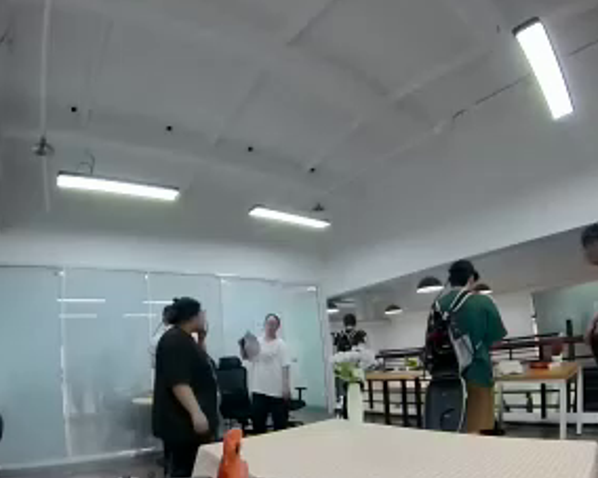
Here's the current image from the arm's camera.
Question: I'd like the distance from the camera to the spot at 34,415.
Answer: 229 cm

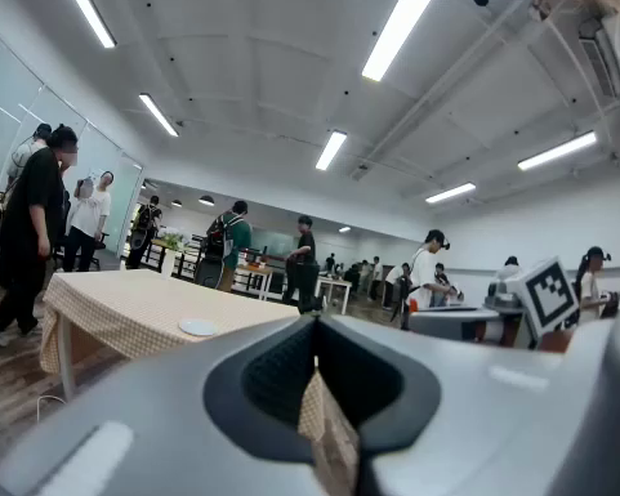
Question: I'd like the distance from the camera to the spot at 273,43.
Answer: 172 cm

